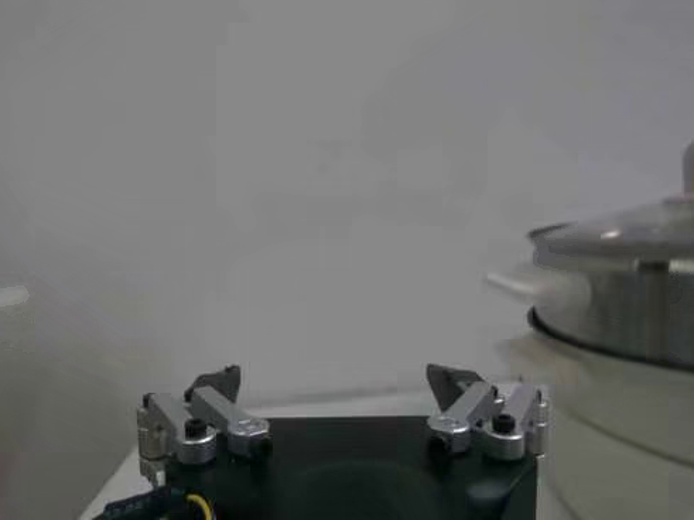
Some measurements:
- Need depth of point (38, 123) from the camera.
a. 27.6 cm
b. 58.5 cm
- b
- Need depth of point (380, 98) from the camera.
a. 61.3 cm
b. 27.9 cm
- a
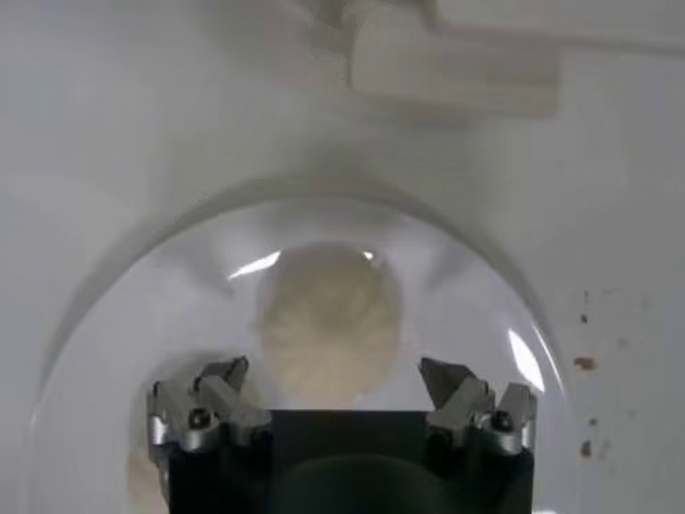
- Need depth of point (119, 60) from the camera.
a. 26.8 cm
b. 17.4 cm
- a
- Need depth of point (278, 217) from the camera.
a. 25.7 cm
b. 9.1 cm
c. 5.4 cm
d. 15.3 cm
- a
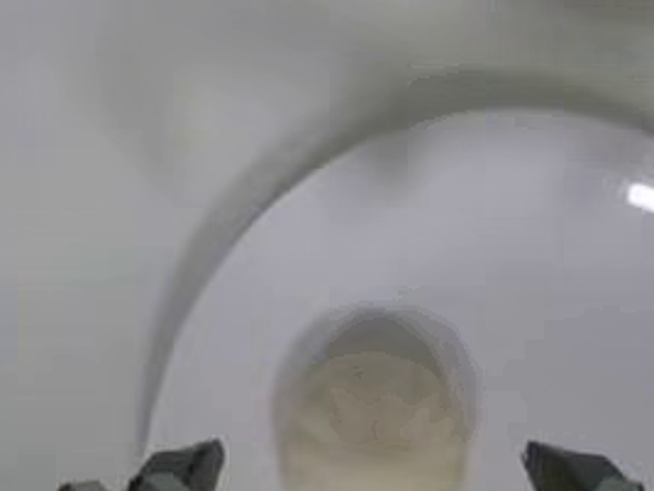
- Need depth of point (340, 394) from the camera.
a. 67.7 cm
b. 9.0 cm
c. 34.6 cm
d. 17.7 cm
- c
- Need depth of point (18, 240) from the camera.
a. 58.9 cm
b. 34.6 cm
- b
